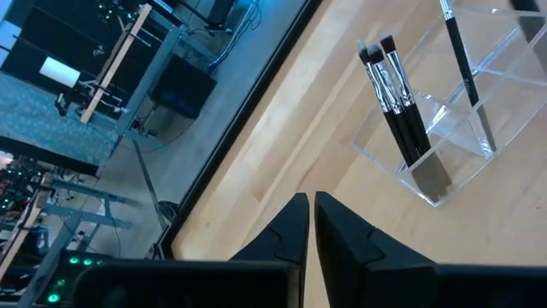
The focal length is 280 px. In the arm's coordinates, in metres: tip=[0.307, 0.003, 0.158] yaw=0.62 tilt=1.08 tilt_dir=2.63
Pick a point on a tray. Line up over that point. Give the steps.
Tray: at (453, 128)
Where the gripper would land: (421, 269)
Offset right in the picture: about 0.059 m
Offset up in the picture: about 0.108 m
Picture right, in the arm's axes = (cos(yaw), sin(yaw)) = (cos(0.62), sin(0.62)) = (0.814, 0.581)
Picture up, in the arm's axes = (-sin(yaw), cos(yaw)) = (-0.581, 0.814)
Move = offset right * picture right + offset up * picture up = 0.059 * (0.814, 0.581) + 0.108 * (-0.581, 0.814) = (-0.015, 0.122) m
Goal = tip + move = (0.307, 0.003) + (-0.015, 0.122) = (0.292, 0.125) m
Length of the move = sqrt((-0.015)^2 + 0.122^2) = 0.123 m
Lined up before moving (within 0.02 m)? 0.123 >= 0.02, so no
